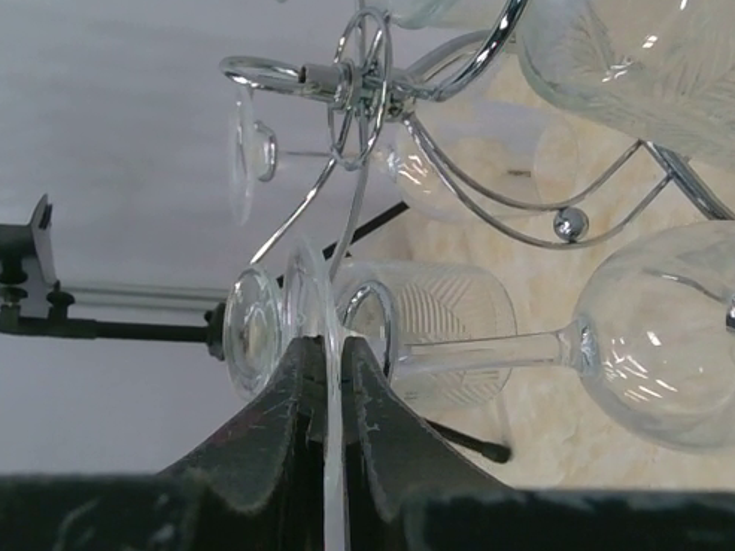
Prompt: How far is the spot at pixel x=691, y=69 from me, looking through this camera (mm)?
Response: 136 mm.

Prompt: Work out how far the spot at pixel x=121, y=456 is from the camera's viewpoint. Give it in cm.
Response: 90.4 cm.

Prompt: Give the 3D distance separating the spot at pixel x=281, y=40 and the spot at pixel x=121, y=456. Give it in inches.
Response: 24.1 in.

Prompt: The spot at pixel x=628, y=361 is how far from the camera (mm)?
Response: 175 mm.

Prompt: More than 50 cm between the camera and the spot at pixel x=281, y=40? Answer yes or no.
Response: Yes.

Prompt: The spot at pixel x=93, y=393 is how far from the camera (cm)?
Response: 92.9 cm.

